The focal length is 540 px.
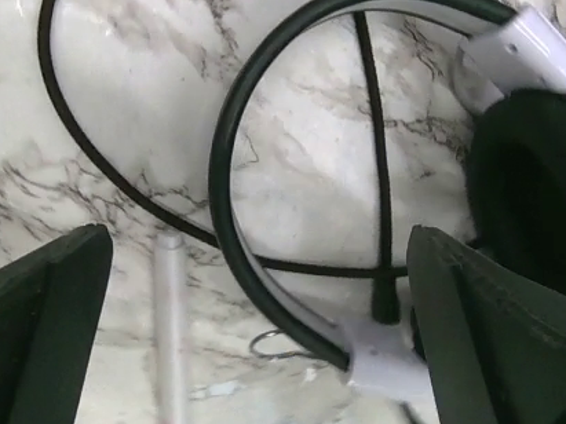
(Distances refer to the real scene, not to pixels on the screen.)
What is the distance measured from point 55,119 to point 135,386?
118 mm

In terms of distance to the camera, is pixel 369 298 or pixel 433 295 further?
pixel 369 298

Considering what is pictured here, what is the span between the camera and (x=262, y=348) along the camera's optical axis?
0.252 meters

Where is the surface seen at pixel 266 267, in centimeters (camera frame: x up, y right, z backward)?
(-2.4, -0.7, -24.0)

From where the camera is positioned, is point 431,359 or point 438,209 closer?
point 431,359

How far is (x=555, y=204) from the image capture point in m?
0.214

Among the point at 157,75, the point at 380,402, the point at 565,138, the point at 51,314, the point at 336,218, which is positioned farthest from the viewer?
the point at 380,402

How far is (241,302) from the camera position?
0.243 meters

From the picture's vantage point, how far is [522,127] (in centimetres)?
20.1

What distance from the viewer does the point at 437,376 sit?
125 mm

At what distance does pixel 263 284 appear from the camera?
0.668ft

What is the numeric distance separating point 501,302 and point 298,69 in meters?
0.156

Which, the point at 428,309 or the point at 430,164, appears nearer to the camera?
the point at 428,309

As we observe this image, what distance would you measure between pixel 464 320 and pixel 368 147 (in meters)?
0.146

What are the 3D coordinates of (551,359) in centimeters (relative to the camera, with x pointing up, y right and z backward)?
(-2.0, 3.6, -7.3)

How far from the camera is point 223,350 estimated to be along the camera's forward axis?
0.246 m

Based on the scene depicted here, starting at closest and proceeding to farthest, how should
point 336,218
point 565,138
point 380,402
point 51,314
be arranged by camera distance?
point 51,314
point 565,138
point 336,218
point 380,402

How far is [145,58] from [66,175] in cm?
5.5

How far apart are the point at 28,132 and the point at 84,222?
0.041m

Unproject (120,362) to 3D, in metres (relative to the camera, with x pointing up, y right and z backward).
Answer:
(-0.064, -0.069, -0.234)

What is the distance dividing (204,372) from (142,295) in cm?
4.7

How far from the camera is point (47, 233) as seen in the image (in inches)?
8.36

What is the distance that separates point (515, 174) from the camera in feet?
0.749
